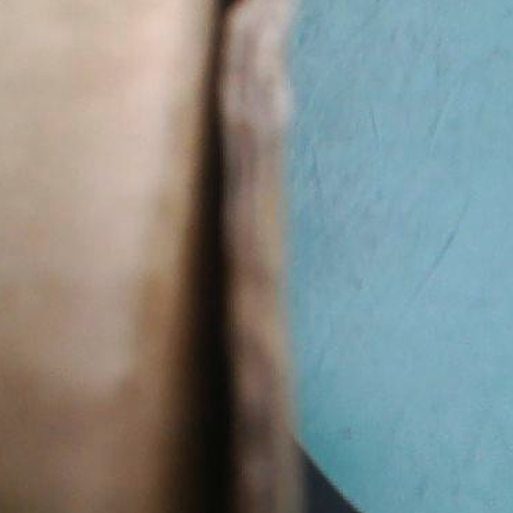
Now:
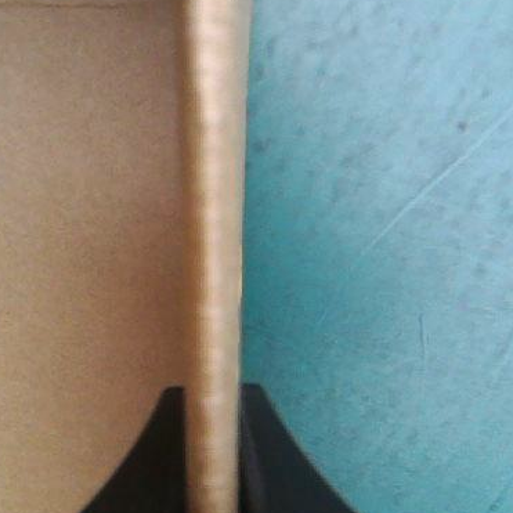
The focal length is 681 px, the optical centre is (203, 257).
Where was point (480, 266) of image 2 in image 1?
[419, 47]
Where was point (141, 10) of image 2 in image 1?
out of view
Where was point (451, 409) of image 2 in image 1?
[415, 153]
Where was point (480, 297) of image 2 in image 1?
[423, 69]
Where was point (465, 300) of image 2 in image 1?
[412, 72]
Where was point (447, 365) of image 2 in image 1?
[407, 120]
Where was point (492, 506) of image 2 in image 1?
[459, 226]
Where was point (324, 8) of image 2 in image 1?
out of view
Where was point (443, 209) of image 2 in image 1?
[388, 11]
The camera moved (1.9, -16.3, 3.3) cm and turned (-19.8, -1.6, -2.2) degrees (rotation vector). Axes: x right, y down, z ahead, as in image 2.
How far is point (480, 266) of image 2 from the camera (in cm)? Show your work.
In image 1: (419, 47)
Lens distortion: small
With the camera's turn undone = (419, 47) rotated by (19.8, 1.6, 2.2) degrees = (499, -248)
Shift in y = -248 - 266 = -514 px
Pixels from centre = -248 - 257 = -505 px
Depth = (focal length * move down - pixels from centre * move ahead) / shift = (681 * (-16.3) - (-505) * 3.3) / (-514) = (-11100.3 - (-1666.5)) / (-514) = -9433.8 / (-514) = 18.4 cm
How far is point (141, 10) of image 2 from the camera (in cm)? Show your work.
In image 1: out of view, so can't triangulate
Depth by eye ≈ 16.6 cm
